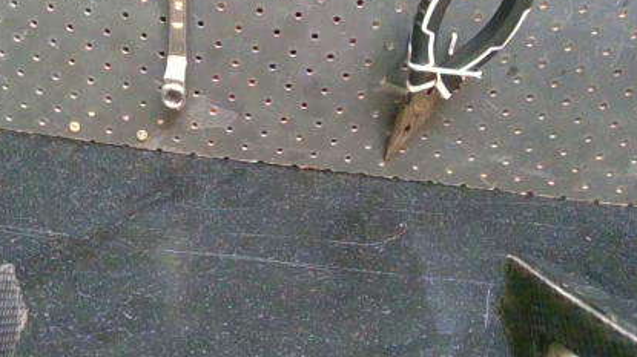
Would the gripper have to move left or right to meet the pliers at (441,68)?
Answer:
Right
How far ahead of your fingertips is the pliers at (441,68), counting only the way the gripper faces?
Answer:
22.0 cm
